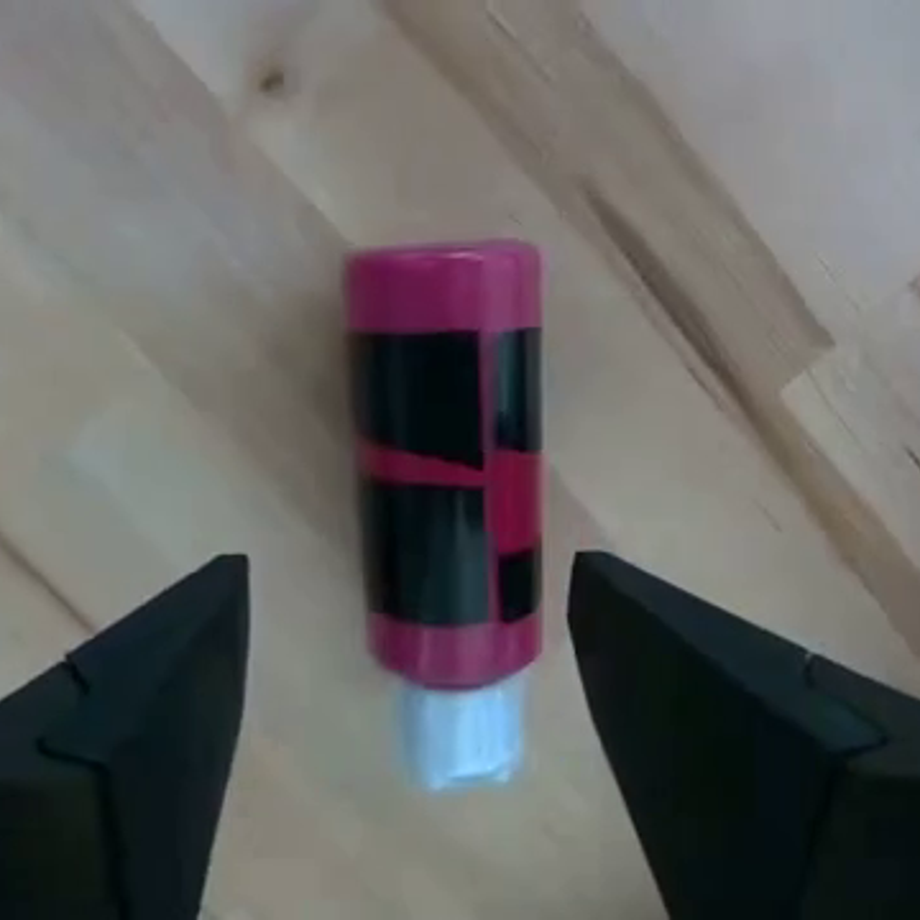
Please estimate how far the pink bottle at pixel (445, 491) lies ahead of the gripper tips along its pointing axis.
30 mm
